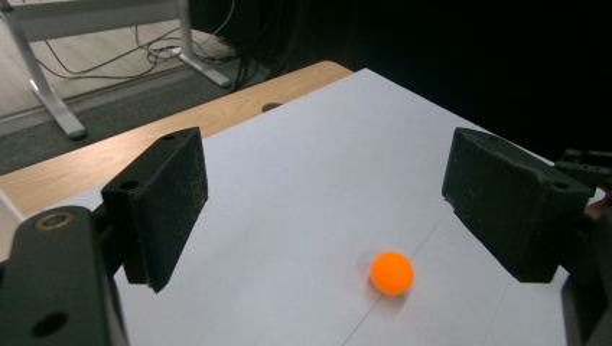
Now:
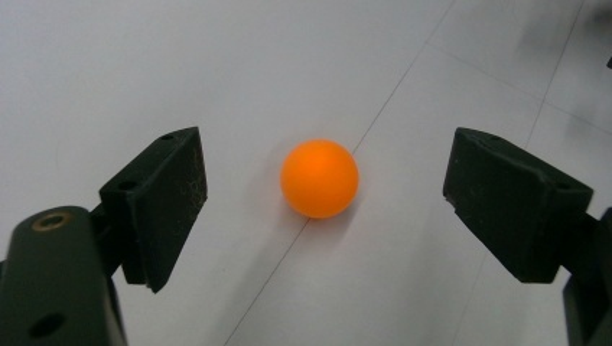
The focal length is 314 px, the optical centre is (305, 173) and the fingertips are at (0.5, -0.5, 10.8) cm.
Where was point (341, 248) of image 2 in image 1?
[400, 316]
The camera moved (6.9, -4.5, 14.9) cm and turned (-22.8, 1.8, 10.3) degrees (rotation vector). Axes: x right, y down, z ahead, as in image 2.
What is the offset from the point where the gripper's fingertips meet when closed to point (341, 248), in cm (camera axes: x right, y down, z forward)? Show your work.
Same point in image 1: (400, 316)
Lens distortion: small
Corrected for the turn = (400, 316) rotated by (22.8, -1.8, -10.3) degrees = (393, 166)
Shift in y = 166 - 248 = -82 px
Pixels from centre = 166 - 173 = -7 px
Depth = (focal length * move down - pixels from centre * move ahead) / shift = (314 * (-4.5) - (-7) * 14.9) / (-82) = (-1413 - (-104.3)) / (-82) = -1308.7 / (-82) = 16.0 cm
Right of the camera = (x - centre x) * depth / focal length = (341 - 305) * 16.0 / 314 = 1.8 cm
Down from the camera = (y - centre y) * depth / focal length = (248 - 173) * 16.0 / 314 = 3.8 cm
From the fingertips = (right, down, depth) - fingertips = (1.8, 3.8, 16.0) - (0.5, -0.5, 10.8) = (1.3, 4.3, 5.2) cm
Between the fingers? no
